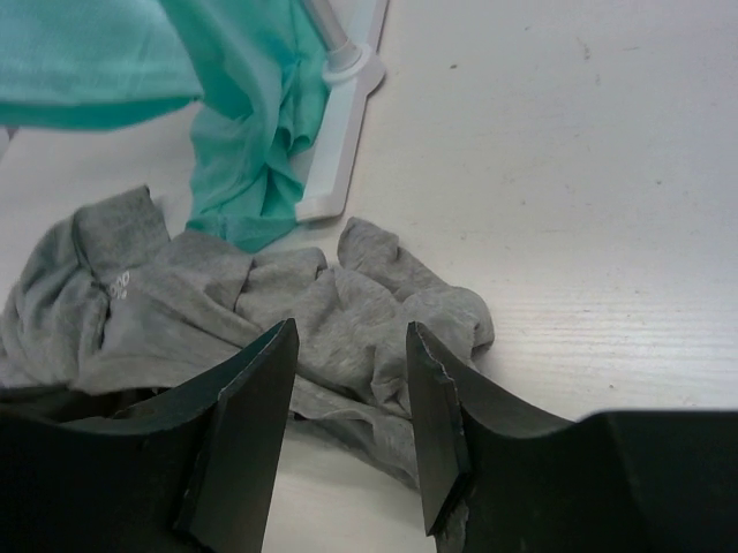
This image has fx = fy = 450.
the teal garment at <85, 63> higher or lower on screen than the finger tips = higher
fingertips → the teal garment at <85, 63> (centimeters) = 18
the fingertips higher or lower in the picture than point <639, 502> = higher
